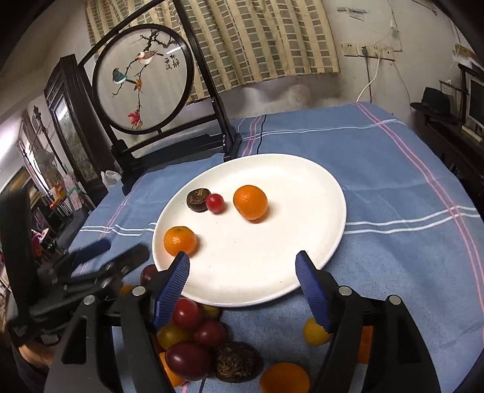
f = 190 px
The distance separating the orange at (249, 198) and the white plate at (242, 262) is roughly 3.0 inches.
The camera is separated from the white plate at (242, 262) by 8.1 inches.
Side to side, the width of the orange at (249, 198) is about 1.5 inches.
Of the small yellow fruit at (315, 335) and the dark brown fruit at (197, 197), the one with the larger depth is the dark brown fruit.
